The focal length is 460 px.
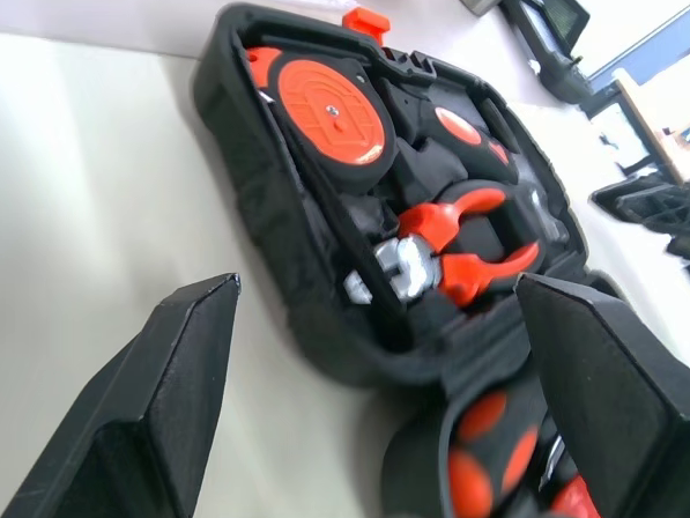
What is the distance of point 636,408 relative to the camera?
64 mm

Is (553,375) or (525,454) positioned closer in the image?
(553,375)

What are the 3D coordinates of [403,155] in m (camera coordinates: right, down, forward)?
(0.025, -0.043, 0.192)

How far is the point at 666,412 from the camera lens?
0.193ft

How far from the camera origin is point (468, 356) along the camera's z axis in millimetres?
161

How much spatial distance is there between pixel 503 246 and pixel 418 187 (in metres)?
0.069

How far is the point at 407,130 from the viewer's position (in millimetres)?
207

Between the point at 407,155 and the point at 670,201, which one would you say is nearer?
the point at 407,155

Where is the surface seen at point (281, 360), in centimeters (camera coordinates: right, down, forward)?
(-1.9, 3.1, 13.9)

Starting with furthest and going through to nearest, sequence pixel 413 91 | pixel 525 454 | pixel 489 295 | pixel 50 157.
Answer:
pixel 413 91
pixel 489 295
pixel 525 454
pixel 50 157

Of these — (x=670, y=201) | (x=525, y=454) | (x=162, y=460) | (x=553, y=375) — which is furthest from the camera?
(x=670, y=201)

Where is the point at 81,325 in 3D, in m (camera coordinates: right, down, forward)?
(-0.062, 0.016, 0.107)

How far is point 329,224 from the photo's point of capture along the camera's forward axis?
139 millimetres

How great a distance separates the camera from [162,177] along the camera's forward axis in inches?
5.55

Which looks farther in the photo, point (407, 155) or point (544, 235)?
point (544, 235)

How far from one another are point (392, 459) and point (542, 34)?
62.4cm

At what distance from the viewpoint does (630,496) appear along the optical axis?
2.59 inches

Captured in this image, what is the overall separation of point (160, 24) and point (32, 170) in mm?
87

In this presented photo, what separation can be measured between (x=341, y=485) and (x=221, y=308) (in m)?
0.072

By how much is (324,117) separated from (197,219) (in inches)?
2.20

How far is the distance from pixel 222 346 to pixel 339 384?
0.201 ft

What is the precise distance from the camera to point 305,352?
0.144 m

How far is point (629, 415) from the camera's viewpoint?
66 millimetres
